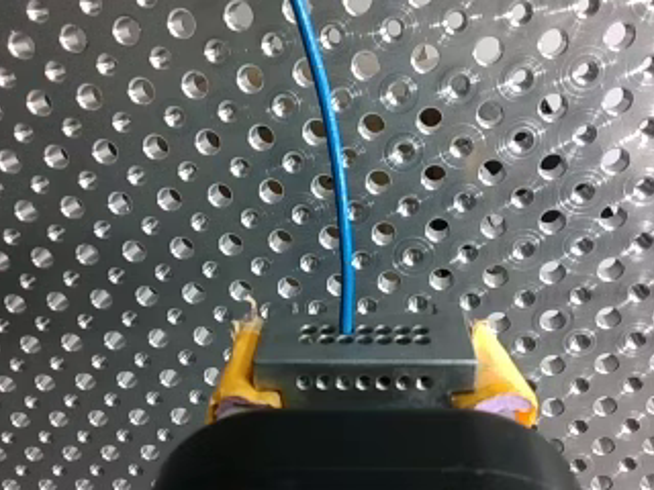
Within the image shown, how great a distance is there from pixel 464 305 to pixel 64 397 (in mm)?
185

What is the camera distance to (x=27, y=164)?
0.794 ft

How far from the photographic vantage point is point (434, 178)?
0.222 m

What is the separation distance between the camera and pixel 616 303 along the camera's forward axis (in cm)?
22.5

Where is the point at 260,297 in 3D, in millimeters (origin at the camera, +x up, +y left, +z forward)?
(-21, 27, 248)

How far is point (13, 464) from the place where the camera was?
30.7cm

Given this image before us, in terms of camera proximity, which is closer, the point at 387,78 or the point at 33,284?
the point at 387,78

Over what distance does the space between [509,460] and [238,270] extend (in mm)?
181

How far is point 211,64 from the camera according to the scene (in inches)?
8.49

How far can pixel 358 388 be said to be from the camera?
0.364 feet

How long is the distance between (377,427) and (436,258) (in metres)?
0.155

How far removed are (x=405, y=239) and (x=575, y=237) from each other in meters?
0.061

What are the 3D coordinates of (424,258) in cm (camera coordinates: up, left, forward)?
(-0.5, -3.7, 23.0)

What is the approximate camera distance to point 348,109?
214 millimetres

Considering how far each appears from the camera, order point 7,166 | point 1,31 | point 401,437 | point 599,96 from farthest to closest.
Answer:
1. point 7,166
2. point 1,31
3. point 599,96
4. point 401,437

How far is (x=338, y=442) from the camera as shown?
0.078 metres

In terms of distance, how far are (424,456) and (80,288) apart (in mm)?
218

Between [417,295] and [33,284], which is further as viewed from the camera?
[33,284]

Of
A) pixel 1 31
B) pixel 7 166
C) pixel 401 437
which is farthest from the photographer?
pixel 7 166

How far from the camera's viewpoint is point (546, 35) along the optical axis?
195mm

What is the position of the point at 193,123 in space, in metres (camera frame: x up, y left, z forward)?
(0.044, 0.048, 0.225)

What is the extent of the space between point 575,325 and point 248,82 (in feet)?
0.495
